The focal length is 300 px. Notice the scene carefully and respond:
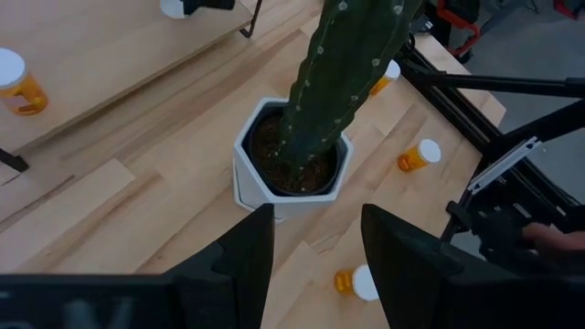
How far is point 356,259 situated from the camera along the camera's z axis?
18.86 inches

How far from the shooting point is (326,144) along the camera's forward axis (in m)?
0.288

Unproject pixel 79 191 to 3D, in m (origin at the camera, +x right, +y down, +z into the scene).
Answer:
(-0.278, 0.031, 0.378)

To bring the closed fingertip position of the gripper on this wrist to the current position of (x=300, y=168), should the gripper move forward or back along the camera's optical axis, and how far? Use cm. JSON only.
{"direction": "forward", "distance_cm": 21.5}

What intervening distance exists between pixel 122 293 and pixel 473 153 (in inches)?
29.66

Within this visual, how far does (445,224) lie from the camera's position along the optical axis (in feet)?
1.857

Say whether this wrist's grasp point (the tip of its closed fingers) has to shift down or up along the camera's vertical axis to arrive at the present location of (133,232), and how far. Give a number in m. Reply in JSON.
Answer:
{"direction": "down", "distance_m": 0.066}

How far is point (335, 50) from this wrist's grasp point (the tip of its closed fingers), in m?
0.130

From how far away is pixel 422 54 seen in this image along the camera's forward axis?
2.323 feet

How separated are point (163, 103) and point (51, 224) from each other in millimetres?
215

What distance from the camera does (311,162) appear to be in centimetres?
32.0

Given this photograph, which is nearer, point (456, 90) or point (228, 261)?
point (228, 261)

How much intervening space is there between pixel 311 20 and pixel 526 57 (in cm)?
296.3

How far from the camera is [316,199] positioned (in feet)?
1.080

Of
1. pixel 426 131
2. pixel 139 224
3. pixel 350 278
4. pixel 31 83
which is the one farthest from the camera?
pixel 426 131

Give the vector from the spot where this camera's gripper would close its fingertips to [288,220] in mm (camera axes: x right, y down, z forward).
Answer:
(-20, 64, 351)

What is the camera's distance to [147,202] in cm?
40.1

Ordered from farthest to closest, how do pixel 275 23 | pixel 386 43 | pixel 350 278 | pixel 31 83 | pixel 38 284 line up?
1. pixel 275 23
2. pixel 350 278
3. pixel 31 83
4. pixel 386 43
5. pixel 38 284

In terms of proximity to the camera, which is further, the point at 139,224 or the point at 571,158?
the point at 571,158

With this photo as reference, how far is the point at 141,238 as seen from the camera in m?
0.384

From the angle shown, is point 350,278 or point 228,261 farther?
point 350,278

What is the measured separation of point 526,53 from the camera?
2.662 meters

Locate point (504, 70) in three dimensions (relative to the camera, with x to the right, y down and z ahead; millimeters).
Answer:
(1747, -806, 2439)

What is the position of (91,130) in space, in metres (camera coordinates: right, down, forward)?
(-0.281, -0.052, 0.406)

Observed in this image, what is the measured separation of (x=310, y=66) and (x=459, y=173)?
0.536m

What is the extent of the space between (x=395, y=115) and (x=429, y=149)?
12.3cm

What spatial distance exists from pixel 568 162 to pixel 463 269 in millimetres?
3026
